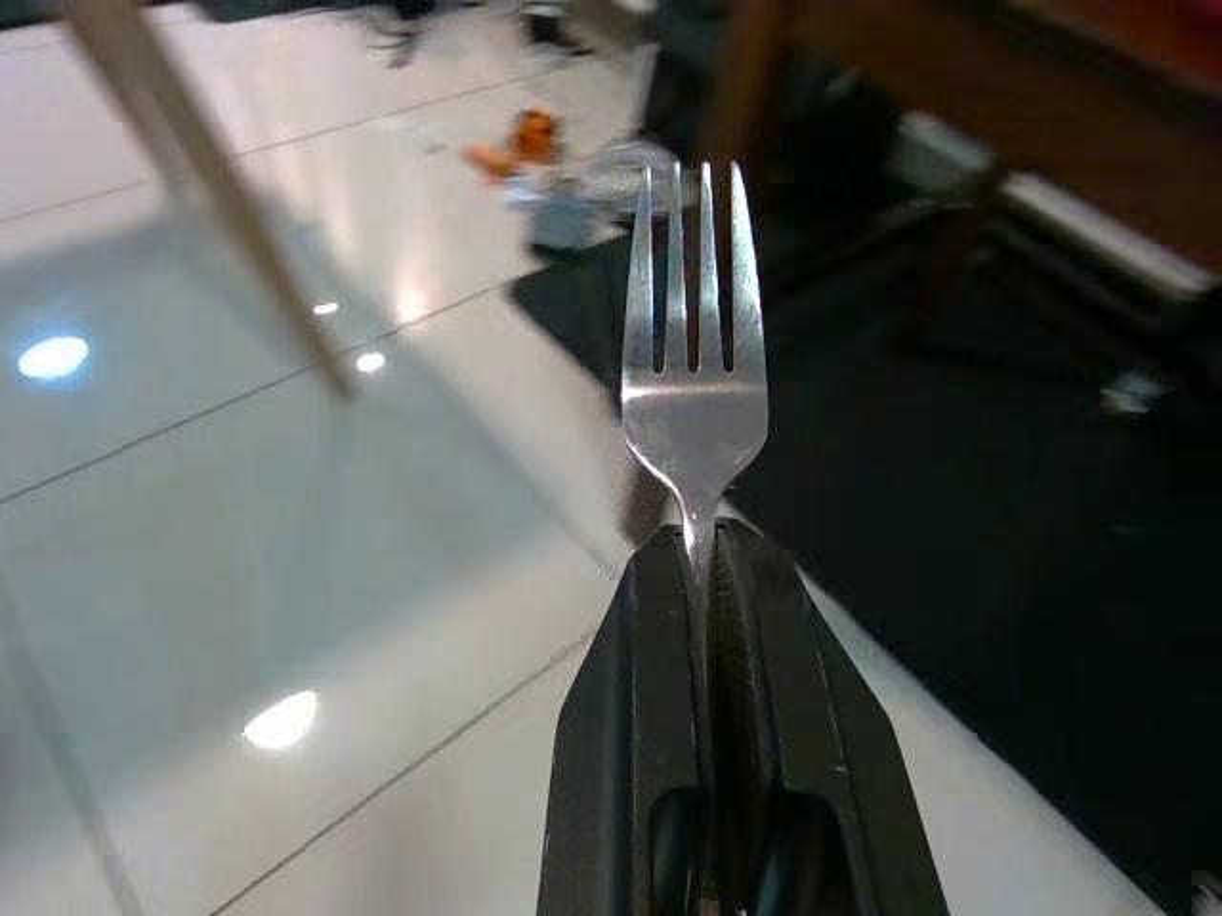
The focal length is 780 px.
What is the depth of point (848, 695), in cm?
7.4
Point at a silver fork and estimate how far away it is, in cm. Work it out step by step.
Pixel: (694, 420)
Opposite edges: (623, 418), (766, 418)
Size in pixels = 766 - 623 = 143 px
True size ≈ 2.3 cm
Distance = focal length · true size / size in pixels = 780 · 2.3 / 143 = 12.5 cm
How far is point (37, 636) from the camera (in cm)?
79.8
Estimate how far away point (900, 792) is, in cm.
7.0
